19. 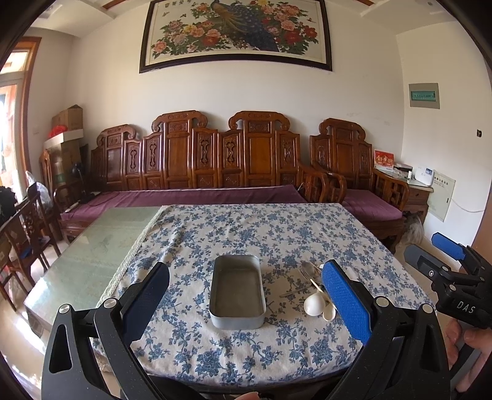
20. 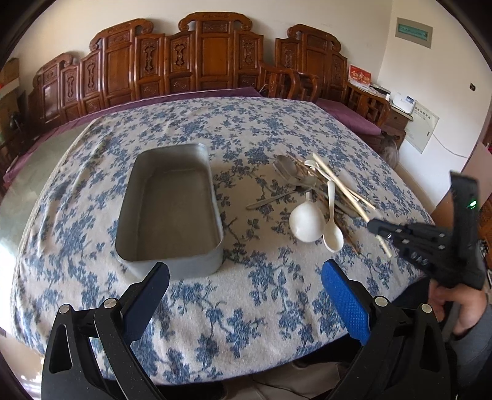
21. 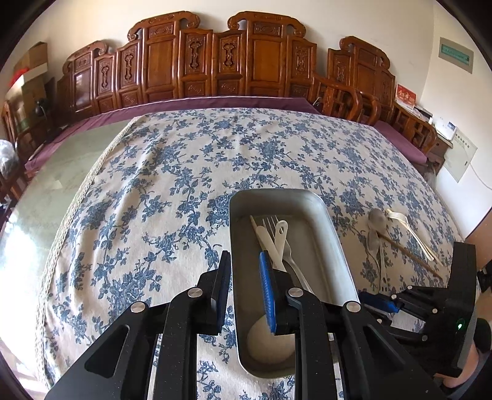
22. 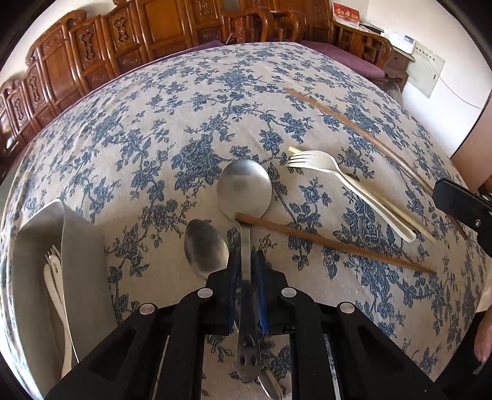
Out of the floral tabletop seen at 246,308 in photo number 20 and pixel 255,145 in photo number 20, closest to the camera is the floral tabletop seen at 246,308 in photo number 20.
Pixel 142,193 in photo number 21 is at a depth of 0.3 m.
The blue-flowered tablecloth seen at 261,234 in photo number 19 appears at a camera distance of 0.7 m.
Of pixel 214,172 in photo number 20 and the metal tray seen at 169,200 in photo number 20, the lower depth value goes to the metal tray seen at 169,200 in photo number 20.
